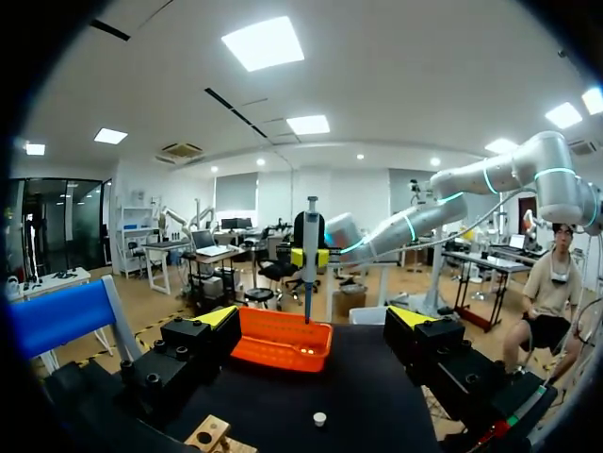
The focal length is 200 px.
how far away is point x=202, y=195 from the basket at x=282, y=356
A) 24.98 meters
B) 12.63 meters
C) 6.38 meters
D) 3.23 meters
C) 6.38 meters

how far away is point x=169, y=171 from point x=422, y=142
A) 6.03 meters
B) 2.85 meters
A) 6.03 meters

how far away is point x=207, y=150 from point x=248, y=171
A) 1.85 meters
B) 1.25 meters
A) 1.85 meters

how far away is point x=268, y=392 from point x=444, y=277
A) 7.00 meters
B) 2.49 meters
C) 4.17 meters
C) 4.17 meters

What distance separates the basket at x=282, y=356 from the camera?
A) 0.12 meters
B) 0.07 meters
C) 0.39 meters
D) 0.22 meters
C) 0.39 meters

